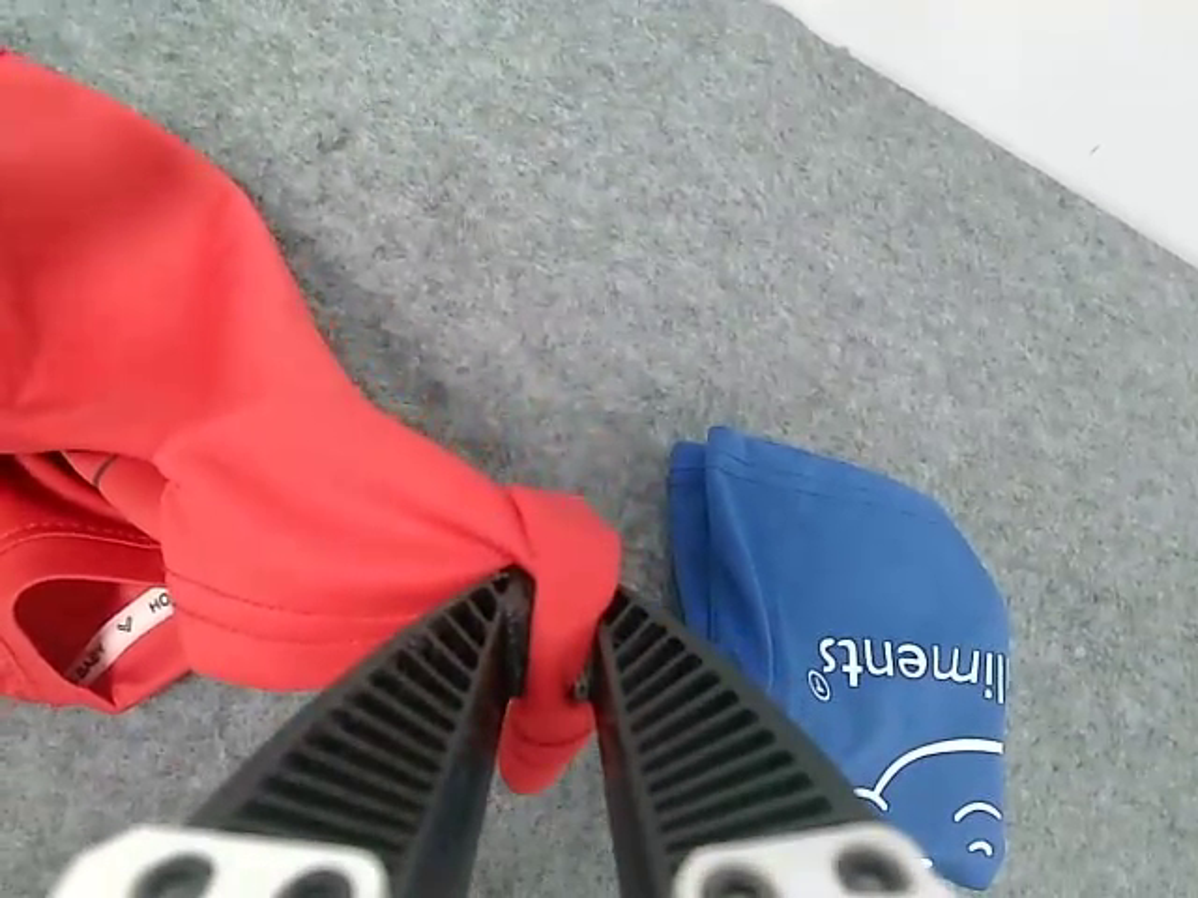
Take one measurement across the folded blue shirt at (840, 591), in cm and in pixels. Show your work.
Physical size ≈ 17.6 cm
Edges: (689, 442), (1004, 754)
Size in the image = √((1004 - 689)² + (754 - 442)²) = 443 px
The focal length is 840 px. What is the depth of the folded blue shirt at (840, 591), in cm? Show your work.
Distance from the camera = focal length × physical size / size in the image = 840 × 17.6 / 443 = 33.4 cm
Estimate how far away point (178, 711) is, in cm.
27.2
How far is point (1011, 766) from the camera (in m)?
0.388
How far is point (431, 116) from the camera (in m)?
0.362
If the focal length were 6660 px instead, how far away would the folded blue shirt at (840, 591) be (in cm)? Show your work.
Distance from the camera = focal length × physical size / size in the image = 6660 × 17.6 / 443 = 264.6 cm
